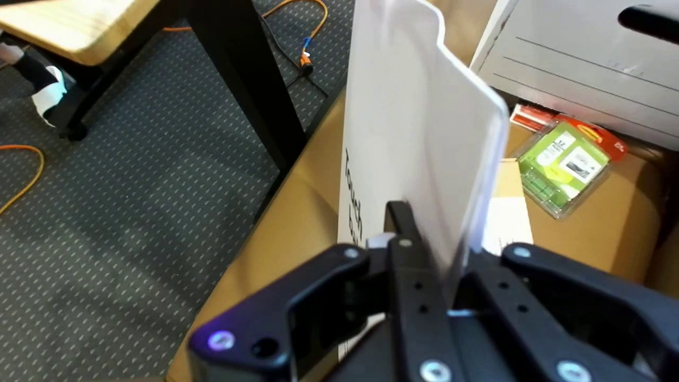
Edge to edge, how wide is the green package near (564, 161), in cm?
10.7 cm.
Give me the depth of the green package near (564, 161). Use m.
0.494 m.
